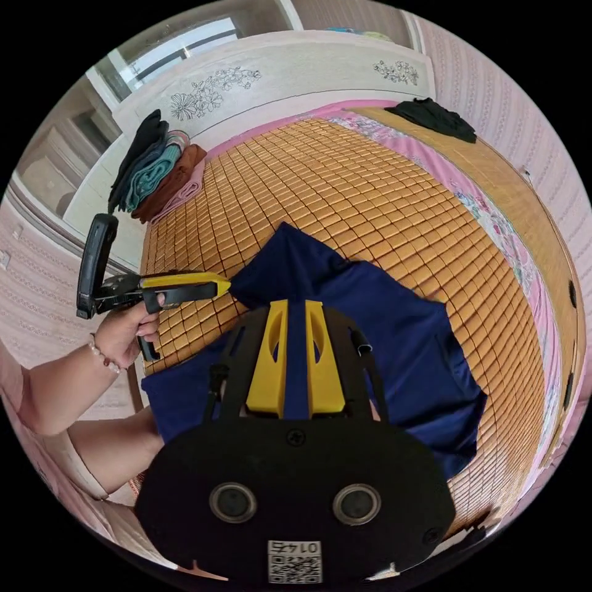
Comparing the surface at 435,187 with the surface at 383,159, the object at greater depth is the surface at 383,159.
In camera coordinates, the surface at 274,274 has a depth of 350mm.
Checking the surface at 399,369 against the surface at 324,244, the one with less depth is the surface at 399,369.
The distance between the camera and the surface at 229,273 comes out to 374mm.
The surface at 399,369 lies at a distance from the surface at 229,273 of about 395mm.
The surface at 167,353 is at a depth of 348mm.
Taking depth into account, the surface at 324,244 and the surface at 167,353 are 451mm apart.
